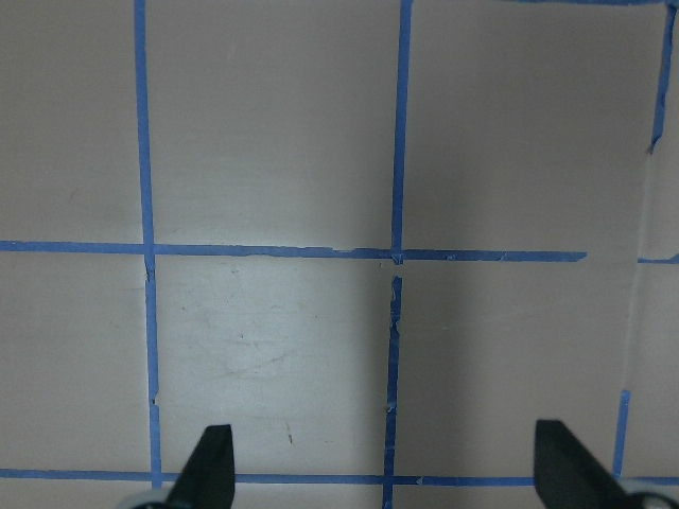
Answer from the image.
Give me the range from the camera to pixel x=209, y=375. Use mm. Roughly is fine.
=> Around 499mm.
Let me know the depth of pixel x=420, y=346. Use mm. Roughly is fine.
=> Around 498mm.
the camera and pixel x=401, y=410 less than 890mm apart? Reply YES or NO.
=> YES.
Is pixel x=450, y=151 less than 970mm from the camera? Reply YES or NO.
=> YES.
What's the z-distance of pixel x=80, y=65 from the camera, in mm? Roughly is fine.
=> Around 455mm.
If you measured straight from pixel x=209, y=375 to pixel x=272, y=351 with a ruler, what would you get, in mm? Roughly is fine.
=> Around 69mm.
